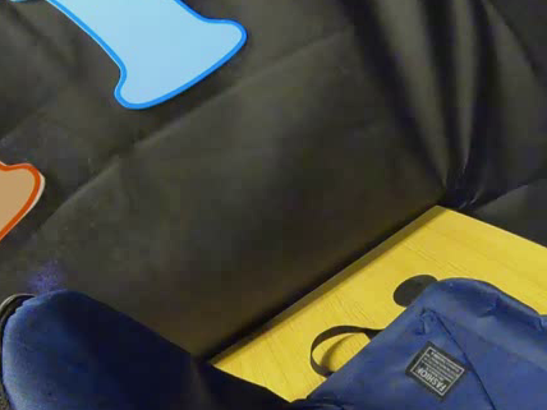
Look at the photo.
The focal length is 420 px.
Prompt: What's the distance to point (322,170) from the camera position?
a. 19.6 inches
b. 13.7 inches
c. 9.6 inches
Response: a

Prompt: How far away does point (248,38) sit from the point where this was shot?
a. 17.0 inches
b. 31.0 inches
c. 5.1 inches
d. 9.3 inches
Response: a

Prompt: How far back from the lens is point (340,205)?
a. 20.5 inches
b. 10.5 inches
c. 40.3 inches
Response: a

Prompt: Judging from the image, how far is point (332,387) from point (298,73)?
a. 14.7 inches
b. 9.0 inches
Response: a

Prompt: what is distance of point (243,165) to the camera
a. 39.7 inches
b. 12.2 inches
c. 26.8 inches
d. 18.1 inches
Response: d

